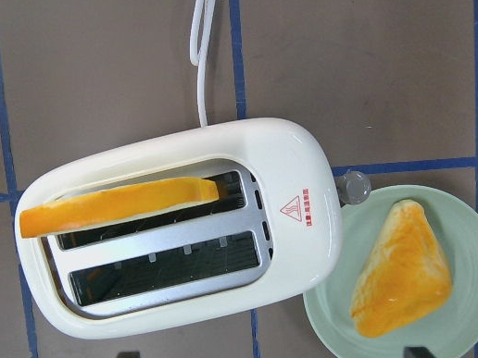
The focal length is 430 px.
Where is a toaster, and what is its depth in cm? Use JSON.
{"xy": [245, 251], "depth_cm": 32.9}
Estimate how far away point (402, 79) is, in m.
0.427
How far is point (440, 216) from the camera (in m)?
0.436
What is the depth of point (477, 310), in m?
0.441
